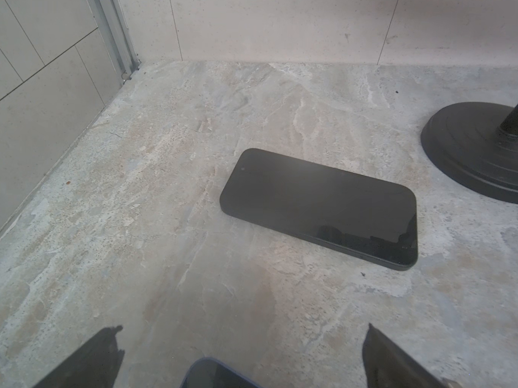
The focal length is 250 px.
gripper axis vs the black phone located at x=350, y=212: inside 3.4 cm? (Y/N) N
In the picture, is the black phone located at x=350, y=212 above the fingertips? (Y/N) Y
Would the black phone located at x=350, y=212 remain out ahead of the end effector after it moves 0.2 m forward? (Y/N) N
